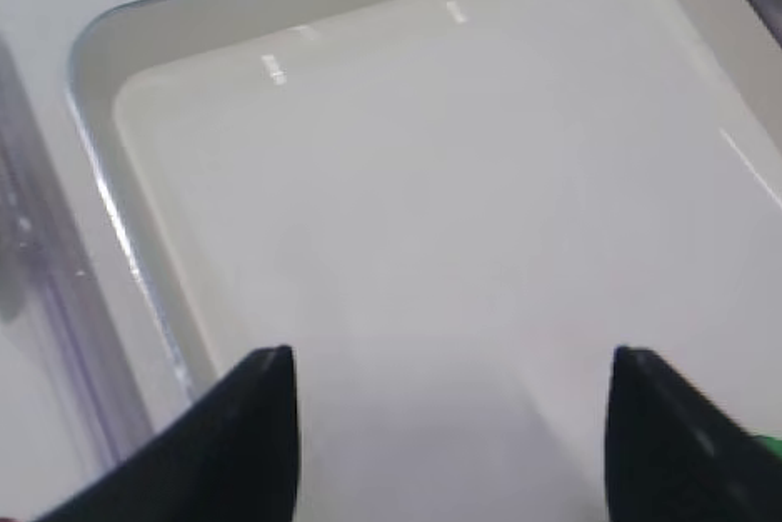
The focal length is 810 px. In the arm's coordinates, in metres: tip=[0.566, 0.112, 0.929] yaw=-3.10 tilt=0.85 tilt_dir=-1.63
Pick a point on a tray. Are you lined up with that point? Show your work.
Tray: pixel (459, 159)
Going straight down, the gripper lands at: (394, 498)
Gap right in the image ≈ 0.021 m
Gap up in the image ≈ 0.118 m
Image right, in the arm's axes = (cos(yaw), sin(yaw)) = (cos(-3.10), sin(-3.10)) = (-0.999, -0.042)
Image up, in the arm's axes = (-sin(yaw), cos(yaw)) = (0.042, -0.999)
Move = gap right × image right + gap up × image up = 0.021 × (-0.999, -0.042) + 0.118 × (0.042, -0.999) = (-0.016, -0.119) m
New position = tip + move = (0.566, 0.112) + (-0.016, -0.119) = (0.550, -0.007) m
Distance to move = √((-0.016)² + (-0.119)²) = 0.120 m
Lined up (within 0.02 m)? 0.120 ≥ 0.02, so no
